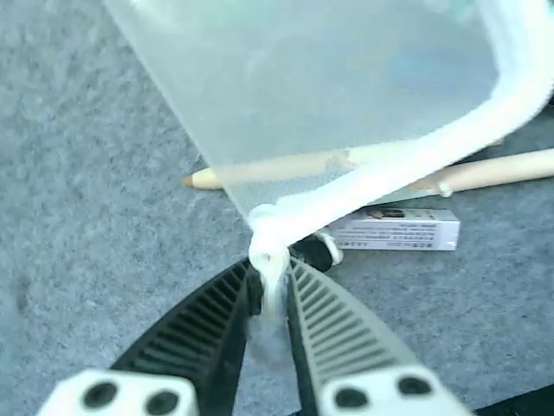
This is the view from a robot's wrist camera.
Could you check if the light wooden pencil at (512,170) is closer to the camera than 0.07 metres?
Nope
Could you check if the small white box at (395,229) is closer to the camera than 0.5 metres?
Yep
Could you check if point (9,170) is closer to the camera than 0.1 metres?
Nope
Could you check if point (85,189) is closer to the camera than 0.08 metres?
Nope
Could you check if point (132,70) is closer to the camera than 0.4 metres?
Yep
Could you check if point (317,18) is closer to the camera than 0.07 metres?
Nope
